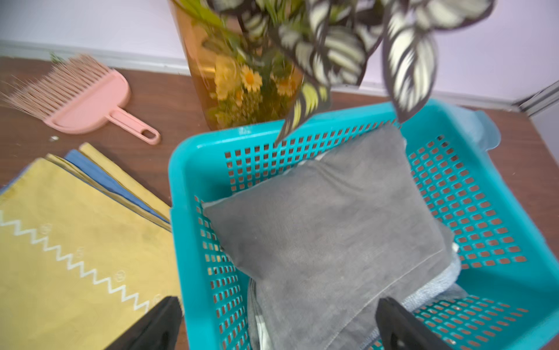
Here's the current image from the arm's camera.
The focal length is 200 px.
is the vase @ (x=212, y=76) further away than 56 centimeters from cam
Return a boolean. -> False
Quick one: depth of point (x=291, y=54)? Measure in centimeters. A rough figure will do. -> Around 12 centimeters.
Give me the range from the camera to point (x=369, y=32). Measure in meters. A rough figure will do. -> Around 0.12 meters.
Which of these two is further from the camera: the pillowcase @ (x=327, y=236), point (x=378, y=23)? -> The pillowcase @ (x=327, y=236).
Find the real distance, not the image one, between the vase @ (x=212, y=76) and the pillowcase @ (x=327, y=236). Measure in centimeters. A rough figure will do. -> Around 21 centimeters.
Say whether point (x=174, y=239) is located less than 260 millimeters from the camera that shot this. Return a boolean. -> True
